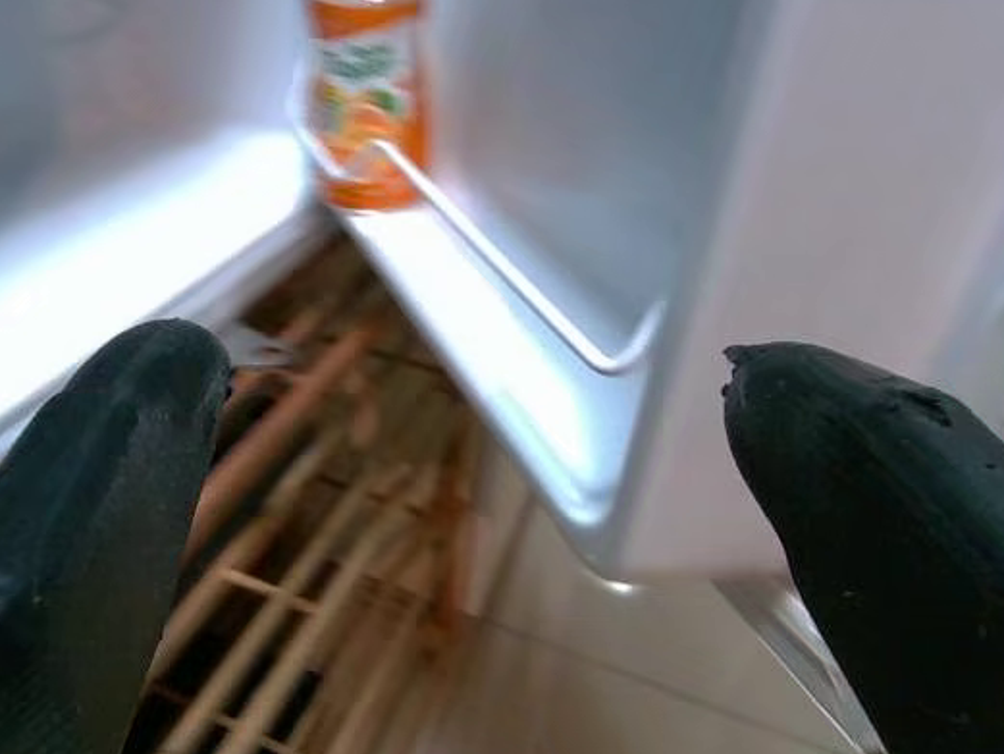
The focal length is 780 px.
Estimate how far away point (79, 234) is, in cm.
42.0
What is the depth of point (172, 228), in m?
0.429
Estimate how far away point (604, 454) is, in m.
0.231
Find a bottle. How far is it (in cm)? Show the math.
Position in the image: (367, 0)
Edges: (309, 24), (425, 23)
Apparent span = sqrt((425 - 309)**2 + (24 - 23)**2) = 116 px
Real span ~ 5.0 cm
Depth = focal length * real span / apparent span = 780 * 5.0 / 116 = 33.6 cm
